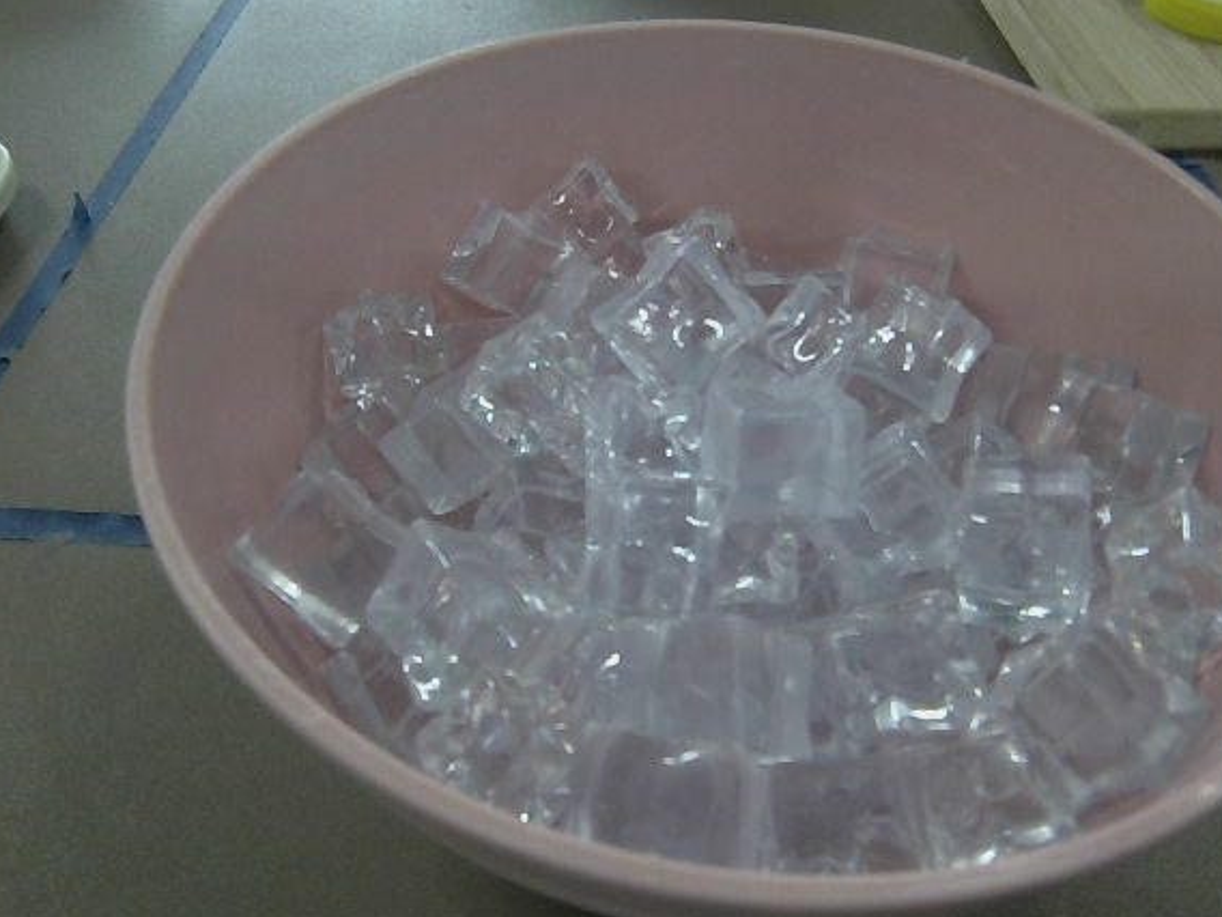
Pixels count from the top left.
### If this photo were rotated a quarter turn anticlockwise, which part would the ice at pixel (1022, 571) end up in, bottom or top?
top

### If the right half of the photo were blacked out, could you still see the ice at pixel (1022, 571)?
no

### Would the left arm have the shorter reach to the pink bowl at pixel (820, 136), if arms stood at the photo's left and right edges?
no

